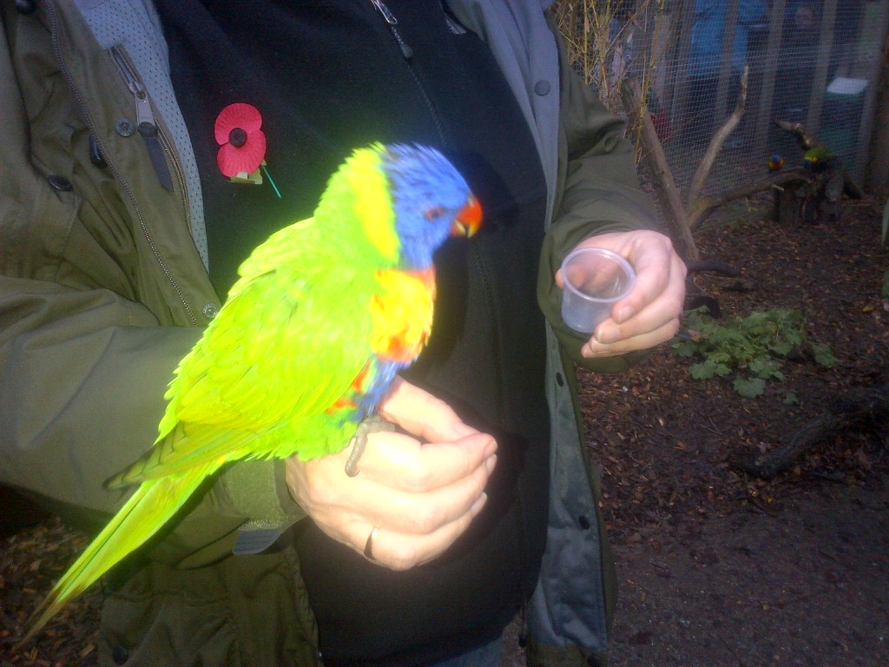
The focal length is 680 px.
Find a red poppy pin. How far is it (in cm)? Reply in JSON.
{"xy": [242, 144], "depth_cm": 40.2}
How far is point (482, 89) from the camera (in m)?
0.475
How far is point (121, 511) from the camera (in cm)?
36.7
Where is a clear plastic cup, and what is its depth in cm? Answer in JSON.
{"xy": [593, 287], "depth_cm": 45.9}
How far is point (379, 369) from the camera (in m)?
0.375
